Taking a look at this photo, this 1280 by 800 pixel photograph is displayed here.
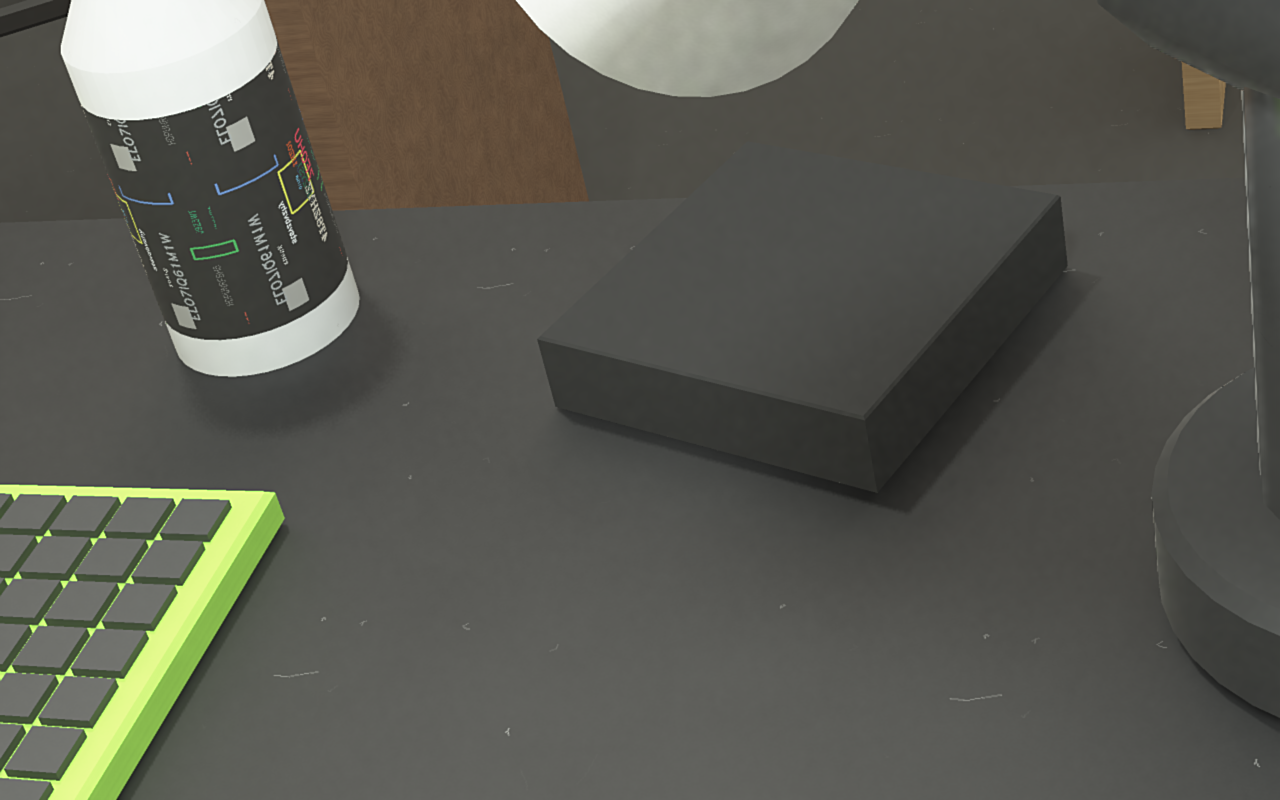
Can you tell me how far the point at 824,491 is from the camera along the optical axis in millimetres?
644

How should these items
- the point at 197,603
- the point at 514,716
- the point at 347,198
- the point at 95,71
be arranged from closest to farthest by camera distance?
the point at 514,716 → the point at 197,603 → the point at 95,71 → the point at 347,198

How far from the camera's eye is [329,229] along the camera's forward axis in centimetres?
75.3

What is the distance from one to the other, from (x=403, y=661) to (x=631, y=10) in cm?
28.7

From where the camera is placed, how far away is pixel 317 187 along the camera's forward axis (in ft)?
2.44

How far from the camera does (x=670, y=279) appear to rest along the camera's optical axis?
69.8 centimetres

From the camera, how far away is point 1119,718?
1.807ft

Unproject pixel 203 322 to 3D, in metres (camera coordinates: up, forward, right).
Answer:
(0.026, 0.743, -0.144)

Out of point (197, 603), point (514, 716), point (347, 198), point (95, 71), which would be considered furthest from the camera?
point (347, 198)

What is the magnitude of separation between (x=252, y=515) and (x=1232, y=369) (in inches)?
11.39

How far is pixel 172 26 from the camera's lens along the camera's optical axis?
2.252 feet

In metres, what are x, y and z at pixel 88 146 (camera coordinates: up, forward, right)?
(0.345, 3.070, -0.751)

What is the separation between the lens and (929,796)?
0.54m

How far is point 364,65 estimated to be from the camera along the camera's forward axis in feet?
6.13

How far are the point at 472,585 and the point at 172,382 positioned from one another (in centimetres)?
17.2

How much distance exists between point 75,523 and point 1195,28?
368 mm

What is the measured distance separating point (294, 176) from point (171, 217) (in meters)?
0.04

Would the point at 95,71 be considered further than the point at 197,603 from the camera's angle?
Yes

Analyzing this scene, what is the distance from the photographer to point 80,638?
2.065 ft

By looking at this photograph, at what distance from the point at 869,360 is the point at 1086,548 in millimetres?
85

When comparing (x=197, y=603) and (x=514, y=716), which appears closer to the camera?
(x=514, y=716)

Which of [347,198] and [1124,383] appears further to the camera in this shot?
[347,198]

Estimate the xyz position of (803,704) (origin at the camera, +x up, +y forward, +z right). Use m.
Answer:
(-0.078, 0.576, 0.042)
